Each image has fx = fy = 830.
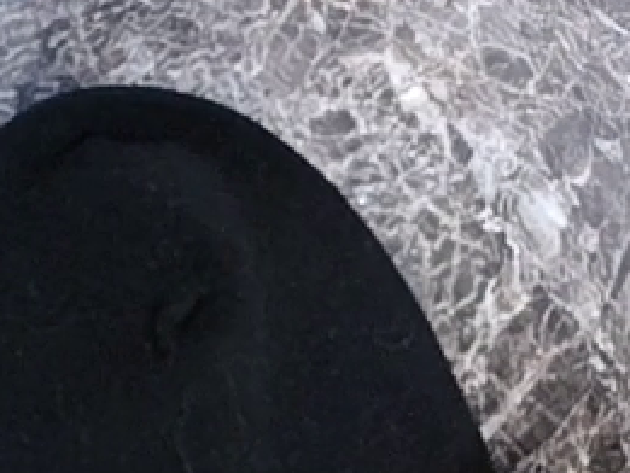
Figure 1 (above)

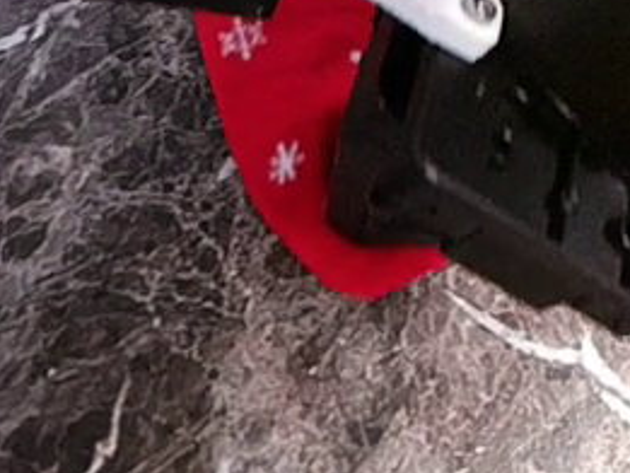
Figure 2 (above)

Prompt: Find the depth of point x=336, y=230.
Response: Approximately 23.7 centimetres.

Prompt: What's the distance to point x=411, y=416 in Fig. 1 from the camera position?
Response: Approximately 11.7 centimetres.

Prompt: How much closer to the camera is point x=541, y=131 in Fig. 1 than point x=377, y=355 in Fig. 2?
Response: 8.9 centimetres.

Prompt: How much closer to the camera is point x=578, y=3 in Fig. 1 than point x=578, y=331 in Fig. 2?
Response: 8.2 centimetres.

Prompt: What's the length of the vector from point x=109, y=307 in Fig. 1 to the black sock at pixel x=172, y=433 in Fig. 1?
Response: Approximately 1.9 centimetres.

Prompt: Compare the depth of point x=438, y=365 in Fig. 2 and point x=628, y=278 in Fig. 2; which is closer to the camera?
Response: Point x=628, y=278 in Fig. 2.

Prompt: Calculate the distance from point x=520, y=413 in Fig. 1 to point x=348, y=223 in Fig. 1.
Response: Approximately 4.0 centimetres.

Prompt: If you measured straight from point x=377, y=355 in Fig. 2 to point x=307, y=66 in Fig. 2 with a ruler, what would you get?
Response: Approximately 8.8 centimetres.

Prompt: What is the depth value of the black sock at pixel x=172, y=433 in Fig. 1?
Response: Approximately 10.4 centimetres.

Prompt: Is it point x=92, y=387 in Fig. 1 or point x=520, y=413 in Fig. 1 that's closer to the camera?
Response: Point x=92, y=387 in Fig. 1.

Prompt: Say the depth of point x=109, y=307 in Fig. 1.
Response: Approximately 10.7 centimetres.

